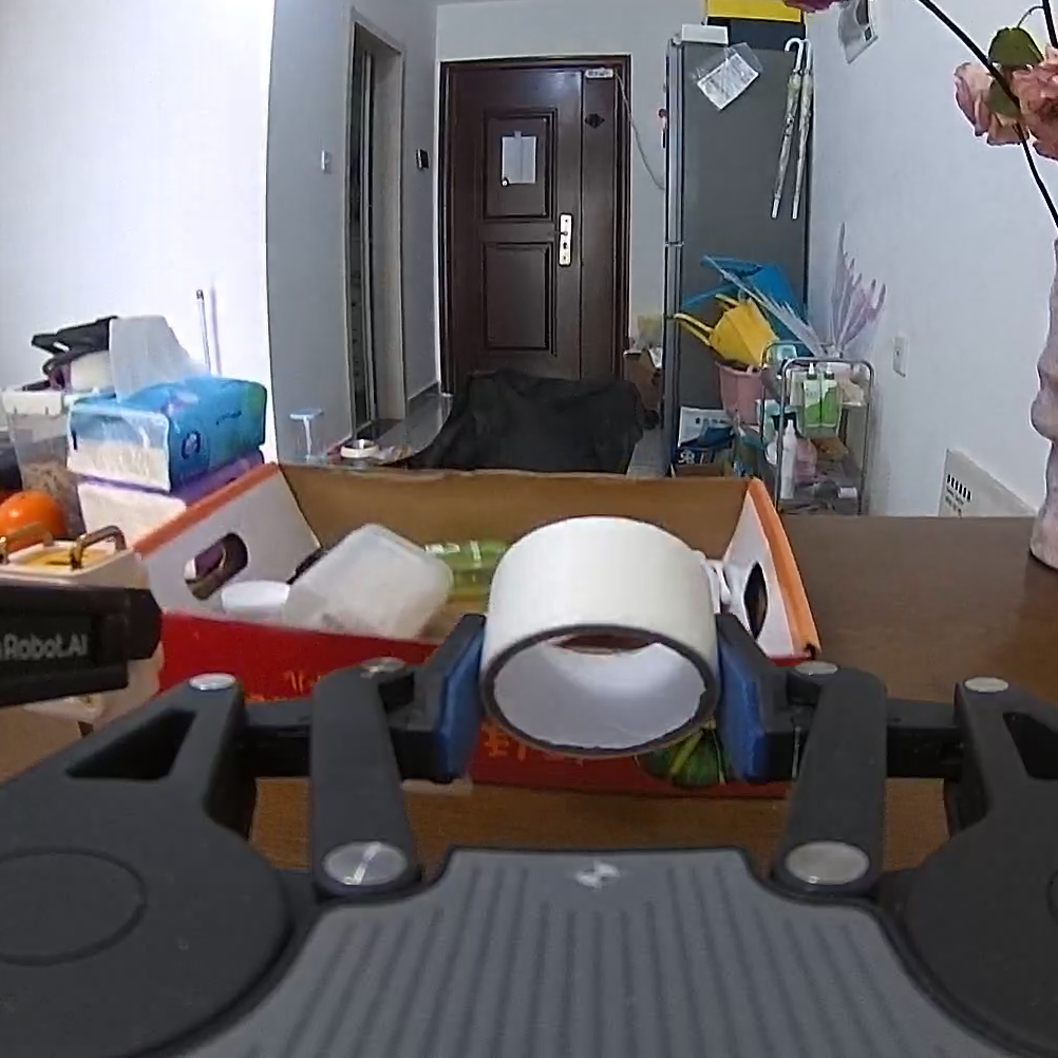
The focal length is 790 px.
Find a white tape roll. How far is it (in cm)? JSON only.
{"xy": [600, 660], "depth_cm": 14.5}
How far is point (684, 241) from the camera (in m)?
2.943
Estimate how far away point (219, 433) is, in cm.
51.2
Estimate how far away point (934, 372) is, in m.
1.569
